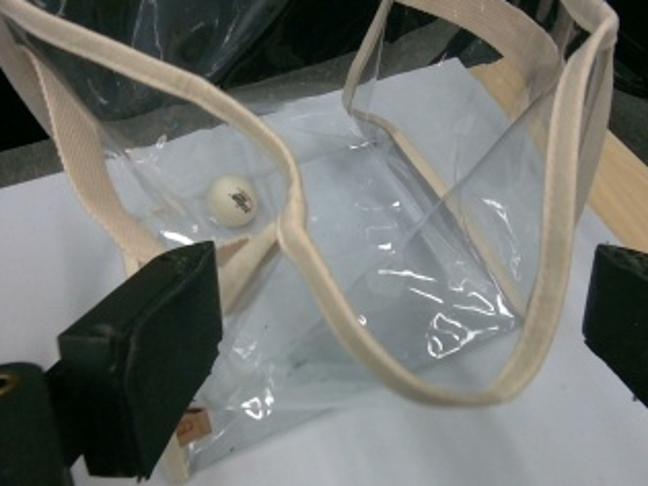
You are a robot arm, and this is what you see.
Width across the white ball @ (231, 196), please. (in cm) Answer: 3.9 centimetres
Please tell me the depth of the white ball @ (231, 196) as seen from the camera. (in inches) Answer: 14.5 inches
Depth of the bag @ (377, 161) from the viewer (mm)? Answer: 390 millimetres
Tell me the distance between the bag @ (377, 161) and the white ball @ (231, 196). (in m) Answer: 0.127 metres
